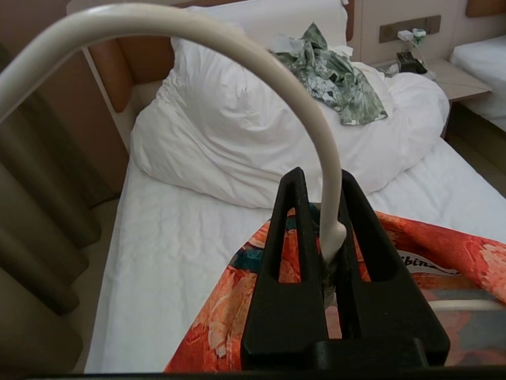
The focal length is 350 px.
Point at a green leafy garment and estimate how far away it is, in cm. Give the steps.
Location: (336, 83)
Opposite edges: (293, 38), (372, 121)
Span in the image = √((372 - 293)² + (121 - 38)²) = 115 px
Actual span ≈ 34.7 cm
Distance = focal length × actual span / span in the image = 350 × 34.7 / 115 = 105.6 cm
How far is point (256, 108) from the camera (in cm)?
95.9
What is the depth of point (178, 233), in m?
1.048
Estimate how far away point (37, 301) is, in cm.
121.4
